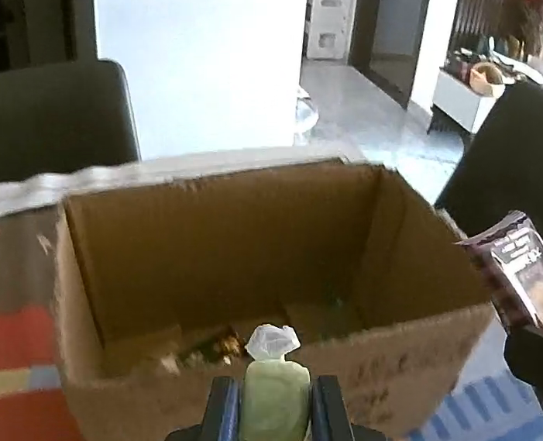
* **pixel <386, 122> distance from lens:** 265 centimetres
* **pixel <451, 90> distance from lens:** 226 centimetres
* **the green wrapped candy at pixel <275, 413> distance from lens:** 11 centimetres
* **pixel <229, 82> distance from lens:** 138 centimetres
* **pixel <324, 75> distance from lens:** 325 centimetres
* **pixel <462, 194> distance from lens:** 81 centimetres
